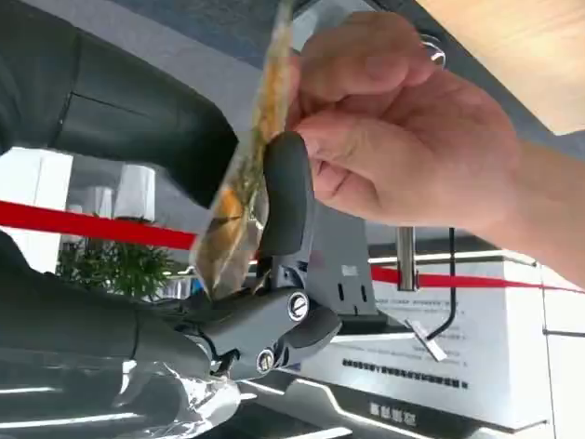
- For this image, determine the depth of the point at [144, 192]. Use cm. No need to be exact.
= 287
- what depth is the point at [213, 49] at
Use cm. No need to be exact.
= 158
- What is the true 3D distance from the point at [528, 48] to the point at [206, 29], in cm? No need to be exact.
= 134
- So how far away from us is the point at [206, 29] in this picture, in cm? No need to be exact.
= 145
- What's the distance to the point at [583, 79] from the camera position, in cm? No need to be exact.
= 40
